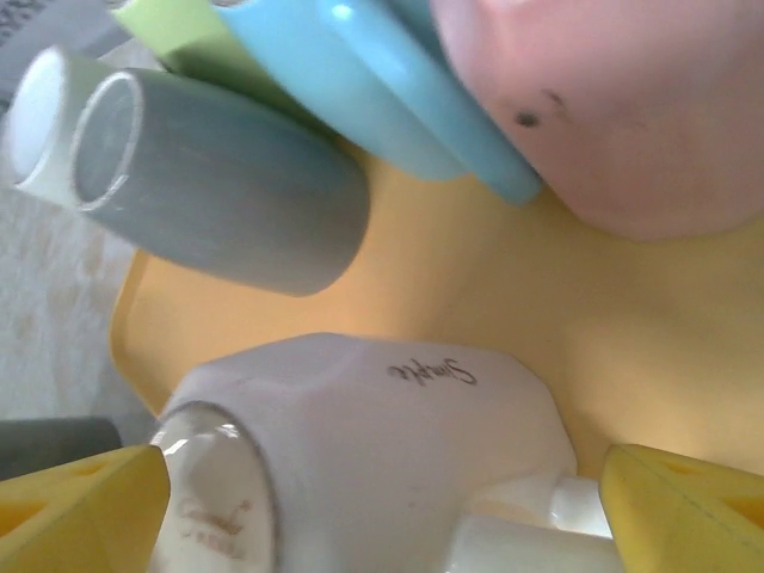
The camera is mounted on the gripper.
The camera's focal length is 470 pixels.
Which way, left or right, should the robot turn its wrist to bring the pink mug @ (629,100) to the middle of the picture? Right
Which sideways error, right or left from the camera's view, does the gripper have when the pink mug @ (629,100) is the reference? Left
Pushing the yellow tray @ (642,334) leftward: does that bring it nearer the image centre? Yes
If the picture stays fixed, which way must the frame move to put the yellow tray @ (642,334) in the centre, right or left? Right
